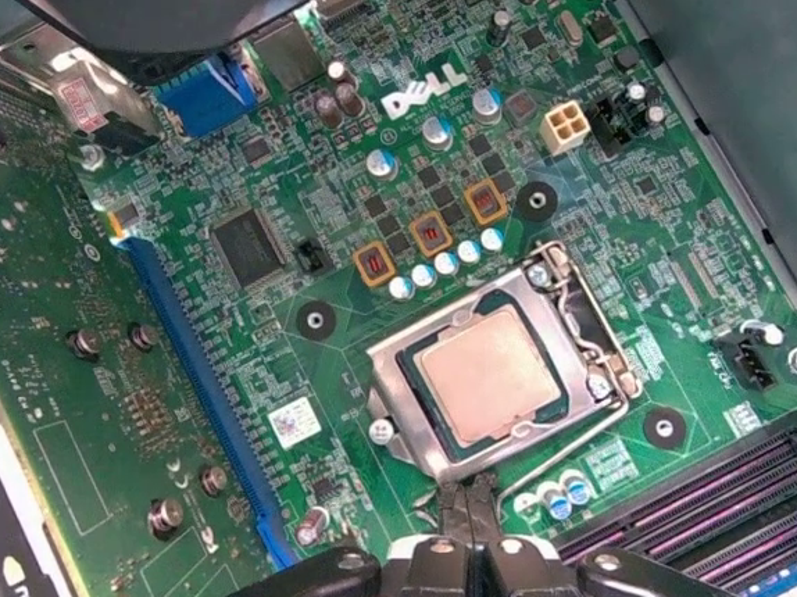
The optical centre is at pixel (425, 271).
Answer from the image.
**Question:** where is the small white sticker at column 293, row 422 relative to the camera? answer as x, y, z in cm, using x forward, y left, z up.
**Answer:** (16.4, 3.9, -4.5)

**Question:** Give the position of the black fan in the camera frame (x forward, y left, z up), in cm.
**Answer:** (10.4, 5.2, 5.1)

